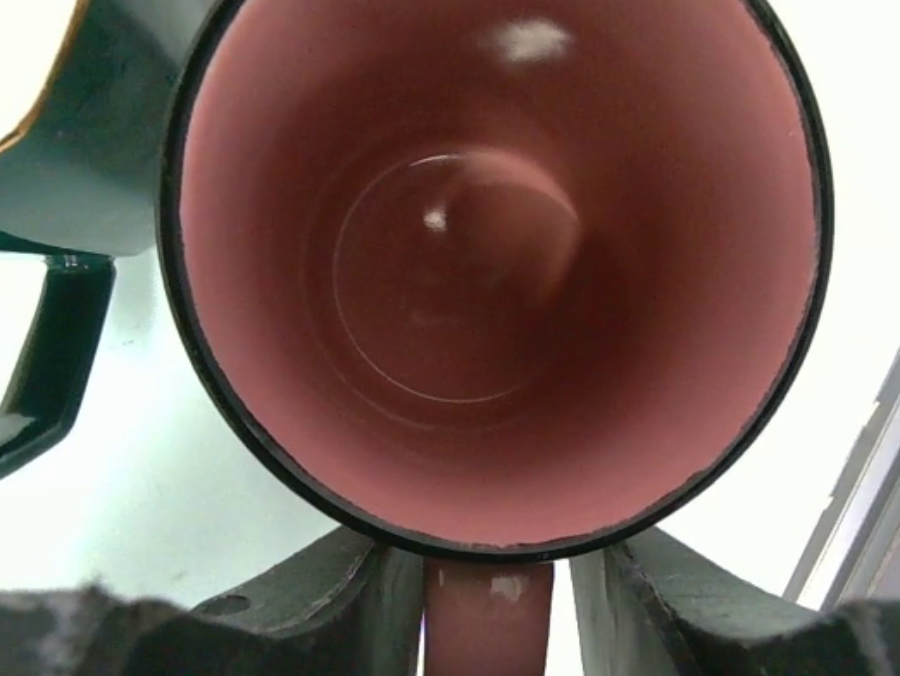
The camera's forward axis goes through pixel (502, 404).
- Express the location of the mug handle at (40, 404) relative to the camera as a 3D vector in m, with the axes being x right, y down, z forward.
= (-0.091, 0.000, 0.132)
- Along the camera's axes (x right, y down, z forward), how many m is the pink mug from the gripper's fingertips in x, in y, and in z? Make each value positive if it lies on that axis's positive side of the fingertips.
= (0.000, -0.054, 0.002)
